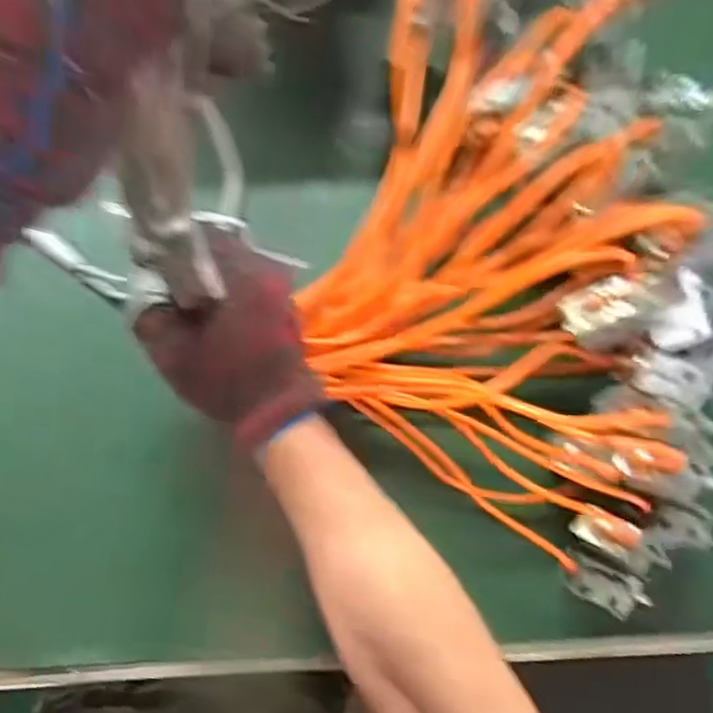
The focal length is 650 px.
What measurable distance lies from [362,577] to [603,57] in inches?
13.90

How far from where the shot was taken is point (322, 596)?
1.145ft

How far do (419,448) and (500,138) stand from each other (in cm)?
19.5

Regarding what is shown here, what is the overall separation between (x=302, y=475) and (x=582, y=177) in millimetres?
240

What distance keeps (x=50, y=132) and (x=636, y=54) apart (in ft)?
1.33

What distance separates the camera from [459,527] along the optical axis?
56.5 cm

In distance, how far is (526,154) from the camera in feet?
1.43

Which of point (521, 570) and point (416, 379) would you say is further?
point (521, 570)

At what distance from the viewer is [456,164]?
45.2 cm

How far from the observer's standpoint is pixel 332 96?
55.3 cm

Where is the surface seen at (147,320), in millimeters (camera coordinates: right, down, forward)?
(-114, -17, 358)

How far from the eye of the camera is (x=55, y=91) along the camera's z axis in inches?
5.97

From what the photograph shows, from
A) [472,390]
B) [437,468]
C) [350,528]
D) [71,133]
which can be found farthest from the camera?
[437,468]

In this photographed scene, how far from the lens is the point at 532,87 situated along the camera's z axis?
438 mm

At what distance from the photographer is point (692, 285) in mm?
426

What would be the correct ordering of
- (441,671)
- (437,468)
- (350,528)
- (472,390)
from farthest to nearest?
(437,468) > (472,390) > (350,528) > (441,671)

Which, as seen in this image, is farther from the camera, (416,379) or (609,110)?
(609,110)

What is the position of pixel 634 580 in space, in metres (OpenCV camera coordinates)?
(0.180, 0.148, 0.420)

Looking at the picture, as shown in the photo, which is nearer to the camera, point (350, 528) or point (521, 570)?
point (350, 528)

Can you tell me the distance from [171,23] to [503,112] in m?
0.32

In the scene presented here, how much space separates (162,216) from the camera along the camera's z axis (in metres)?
0.28

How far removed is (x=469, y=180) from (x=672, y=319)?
0.508 ft

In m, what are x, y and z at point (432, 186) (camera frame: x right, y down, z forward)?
(0.046, -0.101, 0.455)
